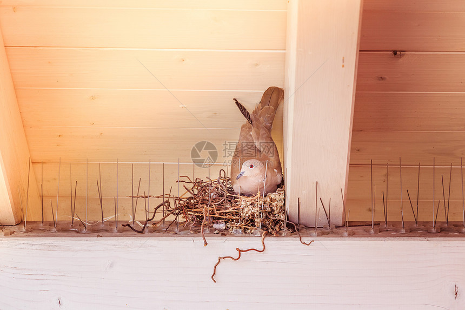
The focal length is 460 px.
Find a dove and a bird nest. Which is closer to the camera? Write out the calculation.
Dove: pixel (258, 148), depth ~ 79.6 cm
Bird nest: pixel (229, 207), depth ~ 71.6 cm
Depths: 71.6 < 79.6
Closer to the camera: bird nest
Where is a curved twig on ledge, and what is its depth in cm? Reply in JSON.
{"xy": [239, 255], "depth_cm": 65.1}
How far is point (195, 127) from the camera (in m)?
0.89
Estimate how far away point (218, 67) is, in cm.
80.1
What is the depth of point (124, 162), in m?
0.94
